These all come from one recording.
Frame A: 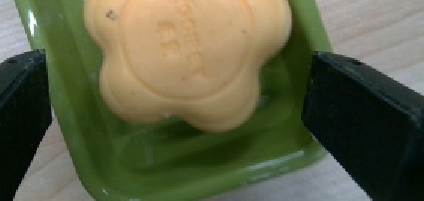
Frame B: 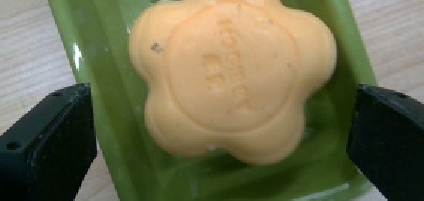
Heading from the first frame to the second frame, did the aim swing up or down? up
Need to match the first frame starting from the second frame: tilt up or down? down
